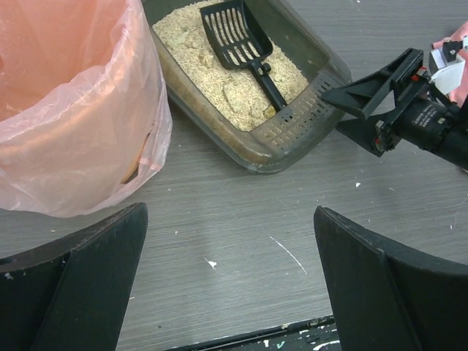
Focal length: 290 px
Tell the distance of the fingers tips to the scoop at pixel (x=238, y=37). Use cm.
~42.8 cm
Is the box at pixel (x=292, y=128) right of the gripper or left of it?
Right
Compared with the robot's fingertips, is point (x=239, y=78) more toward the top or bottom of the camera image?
Top
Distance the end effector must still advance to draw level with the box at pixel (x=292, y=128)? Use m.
~0.237 m
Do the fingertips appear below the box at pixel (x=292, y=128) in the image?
Yes
